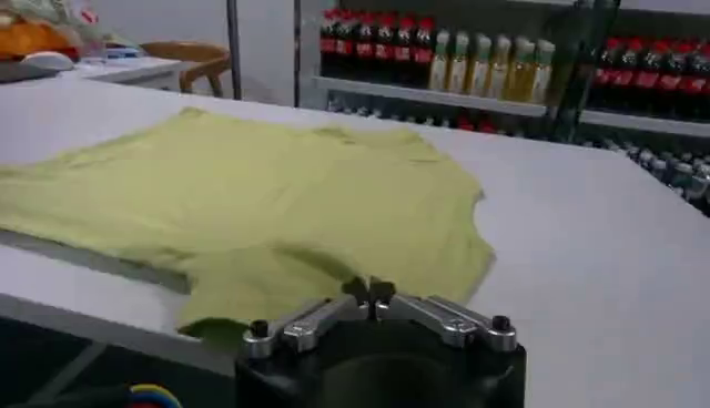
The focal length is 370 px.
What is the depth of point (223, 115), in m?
0.654
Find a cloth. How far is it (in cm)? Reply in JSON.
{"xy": [277, 210], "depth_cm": 38.9}
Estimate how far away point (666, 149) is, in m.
1.426
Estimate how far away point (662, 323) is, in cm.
28.9
